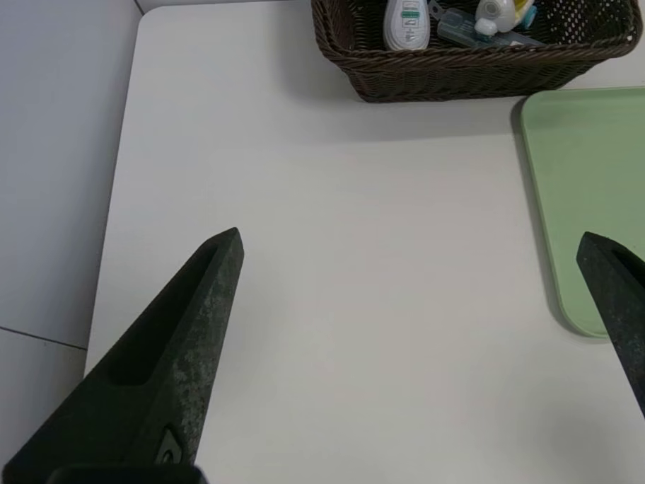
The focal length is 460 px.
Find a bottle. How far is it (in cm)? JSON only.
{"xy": [405, 34], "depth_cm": 46.8}
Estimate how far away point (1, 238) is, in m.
0.357
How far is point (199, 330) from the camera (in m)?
0.089
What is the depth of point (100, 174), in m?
0.484
